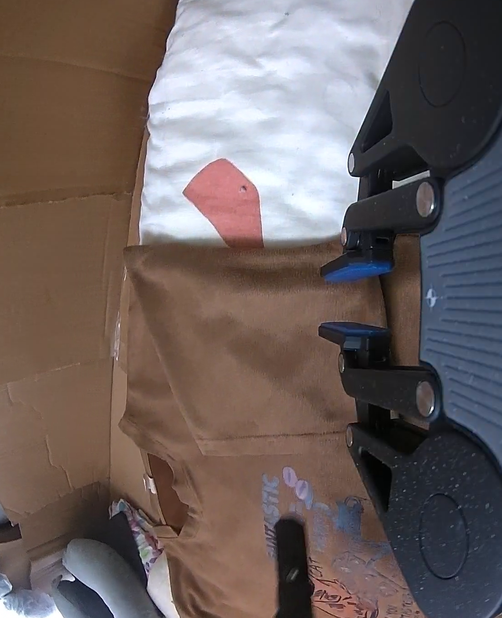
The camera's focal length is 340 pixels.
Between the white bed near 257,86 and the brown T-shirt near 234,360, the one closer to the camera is the white bed.
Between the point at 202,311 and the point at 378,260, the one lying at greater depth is the point at 202,311.
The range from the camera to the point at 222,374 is 265 mm.
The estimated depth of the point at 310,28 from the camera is 167 mm.
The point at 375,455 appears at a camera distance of 72 mm.
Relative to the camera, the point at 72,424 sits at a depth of 430 mm.
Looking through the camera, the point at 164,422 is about 336 mm away.
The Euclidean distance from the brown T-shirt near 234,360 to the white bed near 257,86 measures 201 mm.
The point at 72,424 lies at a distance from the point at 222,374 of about 314 mm.
